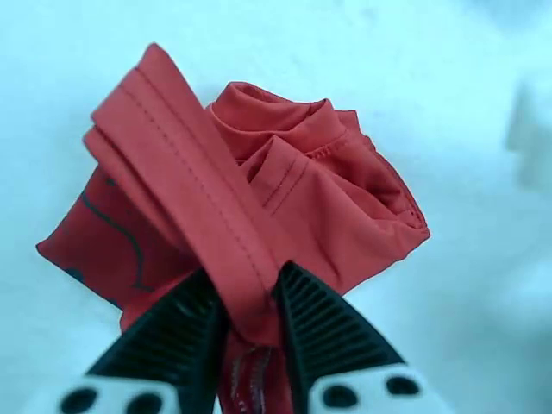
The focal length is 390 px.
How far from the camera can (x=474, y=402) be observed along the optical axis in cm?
23.9

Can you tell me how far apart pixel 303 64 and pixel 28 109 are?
14.8 cm

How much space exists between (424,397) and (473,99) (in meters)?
0.172

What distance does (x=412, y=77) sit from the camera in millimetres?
198

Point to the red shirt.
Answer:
(302,198)

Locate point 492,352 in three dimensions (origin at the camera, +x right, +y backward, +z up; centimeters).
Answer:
(12.8, -23.1, -8.6)

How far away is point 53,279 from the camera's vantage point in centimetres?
23.0

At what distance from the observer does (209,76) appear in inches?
7.95

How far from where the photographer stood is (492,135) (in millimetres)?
203

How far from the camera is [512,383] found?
23.5 centimetres

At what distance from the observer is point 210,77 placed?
0.202 metres

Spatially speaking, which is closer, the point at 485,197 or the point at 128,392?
the point at 128,392

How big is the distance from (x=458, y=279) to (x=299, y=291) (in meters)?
0.149

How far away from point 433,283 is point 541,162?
3.35 inches

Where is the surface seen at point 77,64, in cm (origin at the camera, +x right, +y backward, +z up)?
(-10.3, -20.3, 7.4)

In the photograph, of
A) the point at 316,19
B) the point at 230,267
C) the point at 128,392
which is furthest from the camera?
the point at 316,19

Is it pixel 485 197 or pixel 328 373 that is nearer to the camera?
pixel 328 373

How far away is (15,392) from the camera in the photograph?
24.9 centimetres
